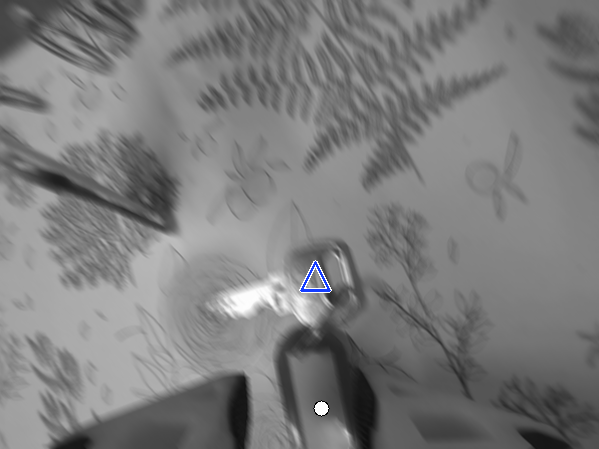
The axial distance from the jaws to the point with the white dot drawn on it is 1.4 cm.
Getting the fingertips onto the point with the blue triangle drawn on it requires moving 0.5 cm to the right, 1.1 cm up and 3.4 cm forward.
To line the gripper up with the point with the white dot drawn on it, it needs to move 0.6 cm to the right.
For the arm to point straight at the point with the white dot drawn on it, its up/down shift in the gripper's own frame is 2.2 cm down.
